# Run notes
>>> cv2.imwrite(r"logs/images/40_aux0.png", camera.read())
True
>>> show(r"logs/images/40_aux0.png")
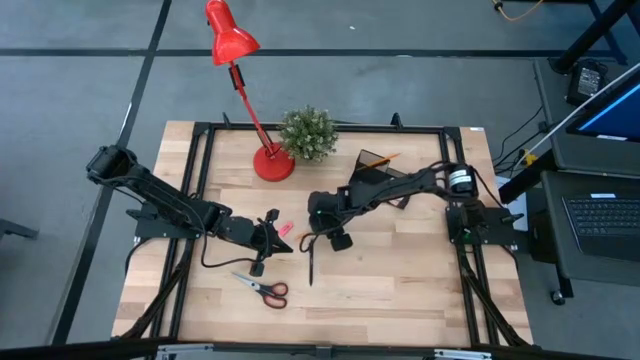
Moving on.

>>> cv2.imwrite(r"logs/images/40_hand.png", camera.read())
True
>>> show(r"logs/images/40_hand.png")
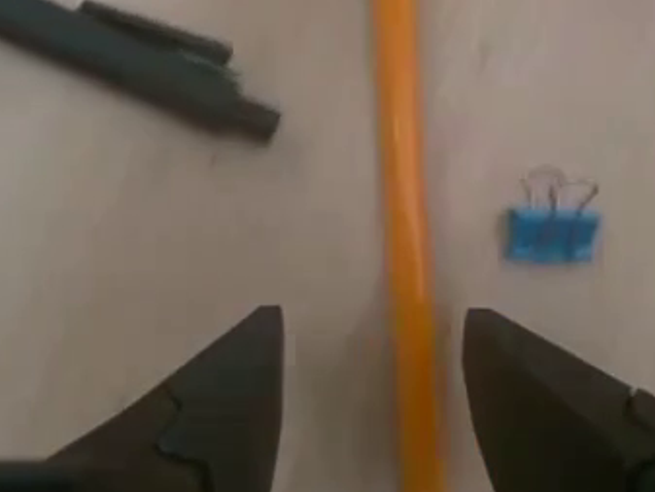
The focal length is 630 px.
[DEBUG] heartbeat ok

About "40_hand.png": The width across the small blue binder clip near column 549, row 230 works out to 2 cm.
